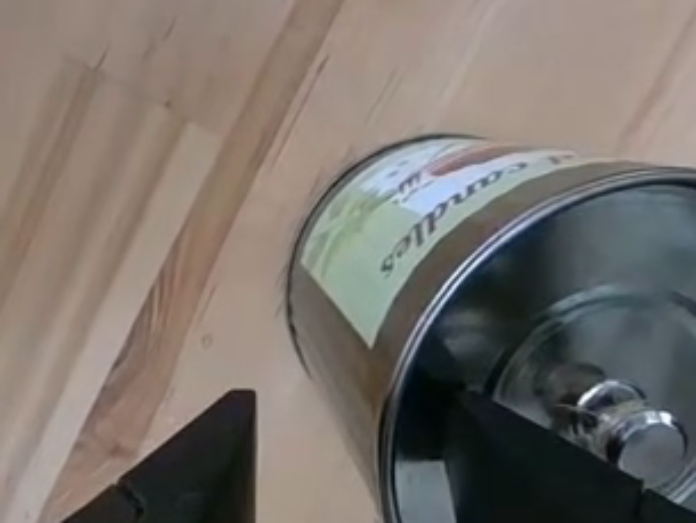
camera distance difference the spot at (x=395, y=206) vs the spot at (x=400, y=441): 3.1 centimeters
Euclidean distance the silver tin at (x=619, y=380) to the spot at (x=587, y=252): 1.8 centimeters
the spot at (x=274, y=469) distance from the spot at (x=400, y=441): 9.4 centimeters
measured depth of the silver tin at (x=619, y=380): 10.3 centimeters
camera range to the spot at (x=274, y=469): 18.5 centimeters
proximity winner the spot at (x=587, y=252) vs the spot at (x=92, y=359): the spot at (x=587, y=252)
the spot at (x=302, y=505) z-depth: 18.9 centimeters
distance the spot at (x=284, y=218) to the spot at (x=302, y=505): 7.6 centimeters
